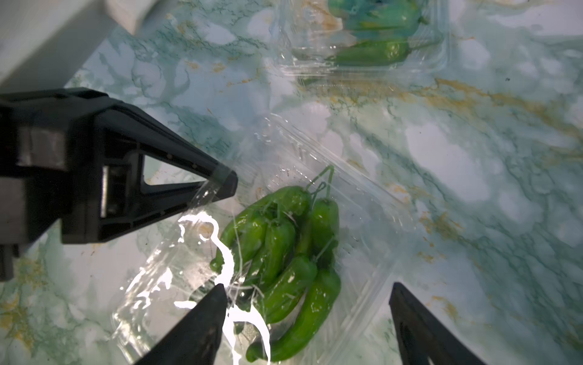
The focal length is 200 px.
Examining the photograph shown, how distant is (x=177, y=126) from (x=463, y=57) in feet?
1.001

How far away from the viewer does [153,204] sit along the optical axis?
0.131m

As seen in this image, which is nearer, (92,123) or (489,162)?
(92,123)

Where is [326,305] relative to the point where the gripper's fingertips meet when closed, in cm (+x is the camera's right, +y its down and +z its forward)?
(1.7, 3.7, 5.6)

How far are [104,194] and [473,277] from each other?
0.854 ft

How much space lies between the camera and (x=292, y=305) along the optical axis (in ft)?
0.492

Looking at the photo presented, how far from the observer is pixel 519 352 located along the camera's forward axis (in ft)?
0.497

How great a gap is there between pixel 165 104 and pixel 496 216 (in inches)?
13.52

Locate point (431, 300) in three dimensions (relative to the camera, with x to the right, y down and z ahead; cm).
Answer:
(10.4, 9.2, 16.5)

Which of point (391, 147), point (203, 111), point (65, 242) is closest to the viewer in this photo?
point (65, 242)

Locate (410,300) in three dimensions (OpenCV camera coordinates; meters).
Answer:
(0.042, 0.045, 0.080)

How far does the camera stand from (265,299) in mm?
150

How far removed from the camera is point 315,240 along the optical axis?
0.163m

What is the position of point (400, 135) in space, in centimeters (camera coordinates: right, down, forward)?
(9.4, -3.8, 19.4)

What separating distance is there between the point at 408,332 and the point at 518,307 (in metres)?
0.154

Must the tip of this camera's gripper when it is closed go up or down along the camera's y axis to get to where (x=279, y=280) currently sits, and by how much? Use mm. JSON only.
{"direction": "down", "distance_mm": 19}

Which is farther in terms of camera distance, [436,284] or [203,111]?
[203,111]

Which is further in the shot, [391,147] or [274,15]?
[274,15]

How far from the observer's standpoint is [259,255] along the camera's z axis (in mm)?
156

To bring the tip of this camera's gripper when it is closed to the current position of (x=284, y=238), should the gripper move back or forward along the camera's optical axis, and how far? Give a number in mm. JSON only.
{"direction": "forward", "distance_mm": 58}

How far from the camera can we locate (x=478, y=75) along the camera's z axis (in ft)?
0.649

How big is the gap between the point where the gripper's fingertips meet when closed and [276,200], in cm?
8.3

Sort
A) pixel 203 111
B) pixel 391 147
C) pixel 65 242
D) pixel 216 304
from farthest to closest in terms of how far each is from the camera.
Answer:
pixel 203 111 > pixel 391 147 > pixel 65 242 > pixel 216 304

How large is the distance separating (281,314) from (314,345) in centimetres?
4.6

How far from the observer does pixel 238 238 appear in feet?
0.530

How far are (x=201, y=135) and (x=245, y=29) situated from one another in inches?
5.09

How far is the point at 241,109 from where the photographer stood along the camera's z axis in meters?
0.220
